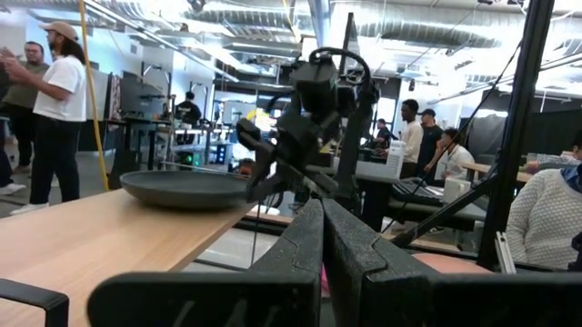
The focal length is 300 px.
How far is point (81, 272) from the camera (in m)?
0.223
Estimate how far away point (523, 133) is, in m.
0.650
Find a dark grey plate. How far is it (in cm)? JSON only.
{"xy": [186, 196], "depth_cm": 37.1}
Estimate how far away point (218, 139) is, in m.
4.867
